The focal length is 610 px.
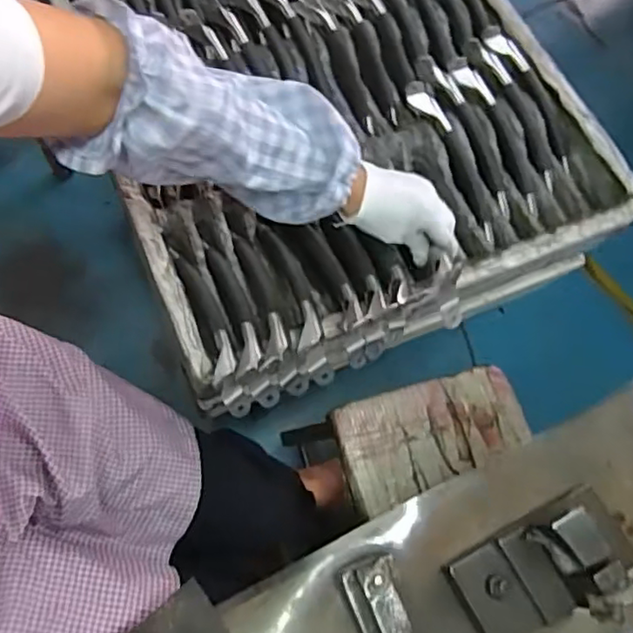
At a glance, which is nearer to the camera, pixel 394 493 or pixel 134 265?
pixel 394 493

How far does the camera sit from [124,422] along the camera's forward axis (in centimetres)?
57.0

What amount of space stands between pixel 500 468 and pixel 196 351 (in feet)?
0.931

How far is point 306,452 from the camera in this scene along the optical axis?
1167 mm

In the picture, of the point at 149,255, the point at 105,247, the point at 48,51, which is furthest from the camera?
the point at 105,247

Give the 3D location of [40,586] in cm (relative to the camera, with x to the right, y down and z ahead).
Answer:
(-23.1, 22.4, 49.2)

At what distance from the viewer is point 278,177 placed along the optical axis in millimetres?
501

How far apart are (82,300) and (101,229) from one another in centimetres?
17.1

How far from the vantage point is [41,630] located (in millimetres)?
477

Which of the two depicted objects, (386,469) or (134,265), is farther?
(134,265)

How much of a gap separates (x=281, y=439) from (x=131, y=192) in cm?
74.9

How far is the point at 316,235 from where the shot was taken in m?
0.663

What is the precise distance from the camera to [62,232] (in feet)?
4.174

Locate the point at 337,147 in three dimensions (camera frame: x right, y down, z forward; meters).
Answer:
(0.015, -0.145, 0.519)

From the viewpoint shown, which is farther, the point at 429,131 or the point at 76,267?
the point at 76,267

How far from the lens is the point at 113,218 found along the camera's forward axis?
4.266 feet

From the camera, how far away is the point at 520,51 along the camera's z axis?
0.767 meters

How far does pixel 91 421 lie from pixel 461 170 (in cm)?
49.6

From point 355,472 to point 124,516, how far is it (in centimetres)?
40.5

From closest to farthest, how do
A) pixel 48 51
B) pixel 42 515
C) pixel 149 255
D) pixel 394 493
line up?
pixel 48 51, pixel 42 515, pixel 149 255, pixel 394 493

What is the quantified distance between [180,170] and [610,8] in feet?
6.317

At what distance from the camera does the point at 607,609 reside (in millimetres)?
437

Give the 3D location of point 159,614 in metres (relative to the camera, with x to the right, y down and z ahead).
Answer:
(-0.119, 0.220, 0.454)
